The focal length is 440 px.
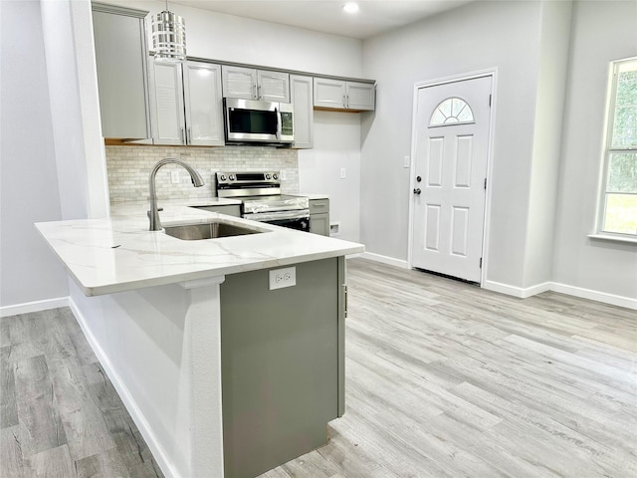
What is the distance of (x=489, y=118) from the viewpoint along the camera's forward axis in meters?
4.09

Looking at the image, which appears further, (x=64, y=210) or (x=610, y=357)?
(x=64, y=210)

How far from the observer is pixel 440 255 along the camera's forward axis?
4723 mm

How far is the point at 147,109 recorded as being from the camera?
296 centimetres

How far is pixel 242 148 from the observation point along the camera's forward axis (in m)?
4.73

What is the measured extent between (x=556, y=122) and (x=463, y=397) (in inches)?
112

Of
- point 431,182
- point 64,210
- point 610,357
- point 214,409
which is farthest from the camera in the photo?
point 431,182

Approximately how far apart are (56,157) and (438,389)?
3.45 m

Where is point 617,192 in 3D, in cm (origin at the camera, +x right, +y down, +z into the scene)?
(255, -39, 372)

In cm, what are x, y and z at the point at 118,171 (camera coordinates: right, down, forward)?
(-183, -62, 400)

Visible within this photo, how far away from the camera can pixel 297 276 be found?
169 cm

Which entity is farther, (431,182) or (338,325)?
(431,182)

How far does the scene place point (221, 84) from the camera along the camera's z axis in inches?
165

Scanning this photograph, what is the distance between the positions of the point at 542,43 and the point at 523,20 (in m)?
0.28

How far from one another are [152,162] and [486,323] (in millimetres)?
3303

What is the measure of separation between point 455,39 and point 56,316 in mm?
4446

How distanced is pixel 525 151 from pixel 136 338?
3448 mm

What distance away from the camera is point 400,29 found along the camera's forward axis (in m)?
4.88

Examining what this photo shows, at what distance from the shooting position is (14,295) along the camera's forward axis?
366cm

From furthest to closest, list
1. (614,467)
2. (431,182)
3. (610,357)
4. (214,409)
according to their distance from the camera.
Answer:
(431,182)
(610,357)
(614,467)
(214,409)

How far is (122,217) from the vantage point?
2.68 meters

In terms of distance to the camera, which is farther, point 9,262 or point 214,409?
point 9,262

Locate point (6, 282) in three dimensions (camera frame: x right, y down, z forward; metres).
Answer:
(-2.59, 0.36, 3.62)
